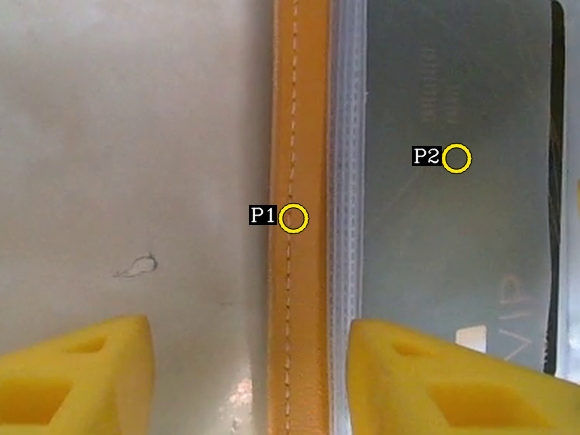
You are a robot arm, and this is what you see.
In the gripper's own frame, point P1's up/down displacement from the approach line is 1.0 centimeters up.
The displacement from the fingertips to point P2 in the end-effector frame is 4.1 centimeters right, 1.6 centimeters up and 3.4 centimeters forward.
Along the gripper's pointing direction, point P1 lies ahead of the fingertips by 2.2 centimeters.
